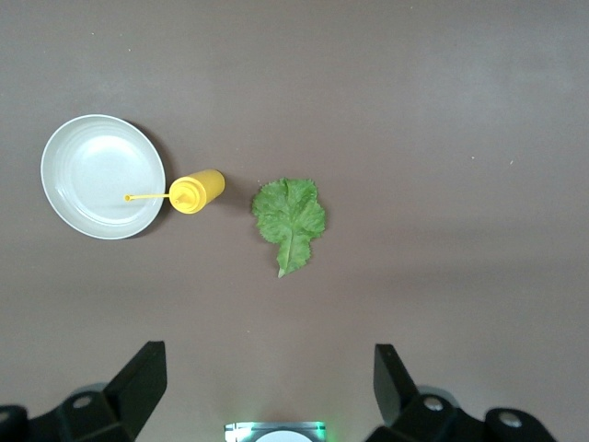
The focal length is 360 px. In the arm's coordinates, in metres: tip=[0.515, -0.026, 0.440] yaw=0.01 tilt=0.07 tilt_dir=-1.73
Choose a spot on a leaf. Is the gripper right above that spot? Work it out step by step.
Leaf: pixel (289, 214)
Spot straight below the gripper: (290, 210)
Error right in the image ≈ -0.002 m
Error up in the image ≈ -0.006 m
Image right, in the arm's axes = (cos(yaw), sin(yaw)) = (cos(0.01), sin(0.01)) = (1.000, 0.010)
Image up, in the arm's axes = (-sin(yaw), cos(yaw)) = (-0.010, 1.000)
Move = error right × image right + error up × image up = -0.002 × (1.000, 0.010) + (-0.006) × (-0.010, 1.000) = (-0.002, -0.006) m
Target = tip + move = (0.515, -0.026) + (-0.002, -0.006) = (0.513, -0.032) m
Length of the move = √((-0.002)² + (-0.006)²) = 0.006 m
Lined up (within 0.02 m)? 0.006 < 0.02, so yes
